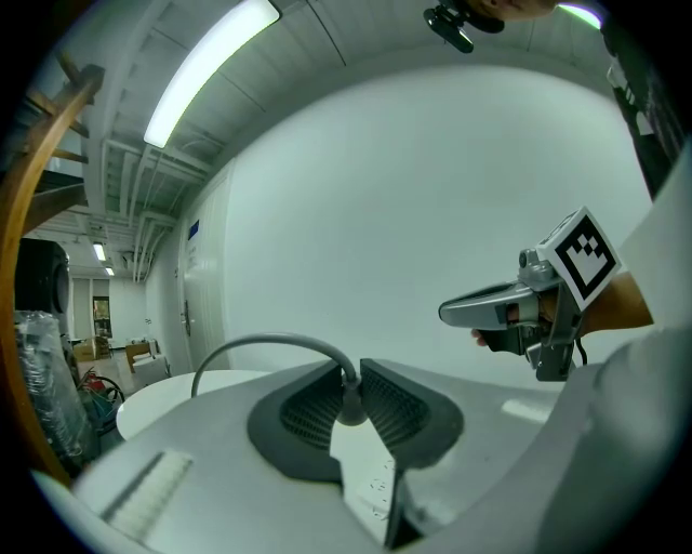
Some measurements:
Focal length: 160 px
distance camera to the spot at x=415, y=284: 44 cm
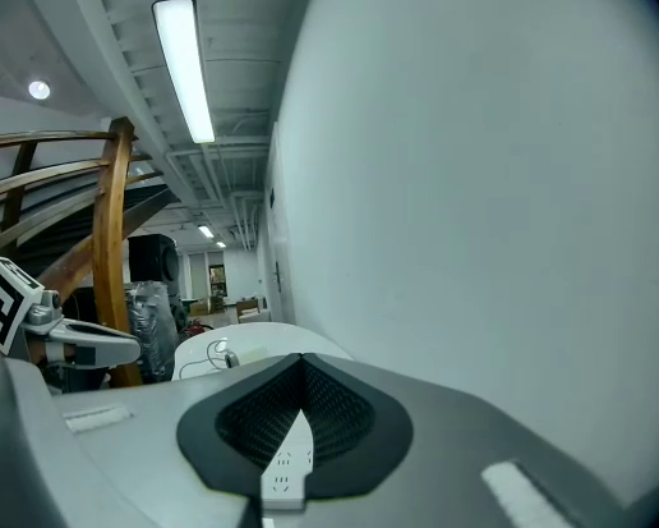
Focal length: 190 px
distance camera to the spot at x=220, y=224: 330 cm
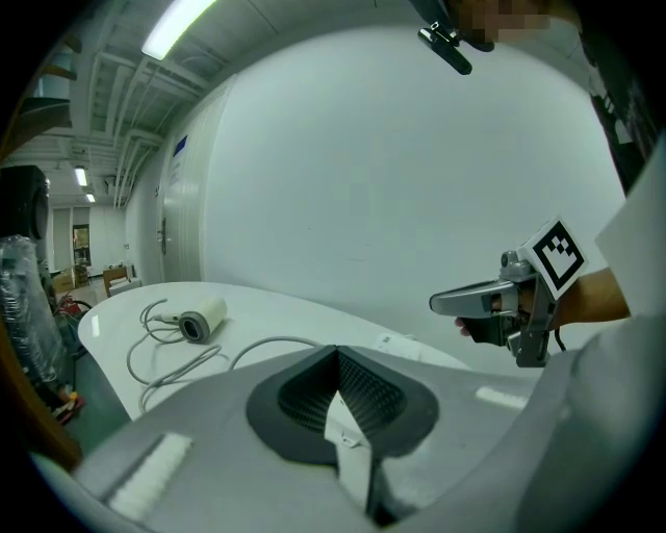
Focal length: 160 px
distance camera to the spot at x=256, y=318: 38 cm
